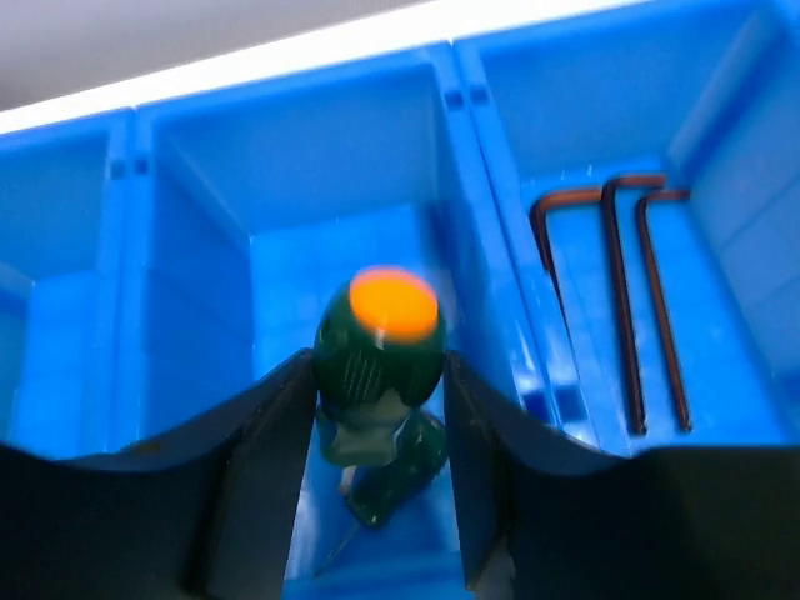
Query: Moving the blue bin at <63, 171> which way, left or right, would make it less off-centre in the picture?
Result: Right.
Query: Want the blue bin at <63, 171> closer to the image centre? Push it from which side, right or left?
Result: Left.
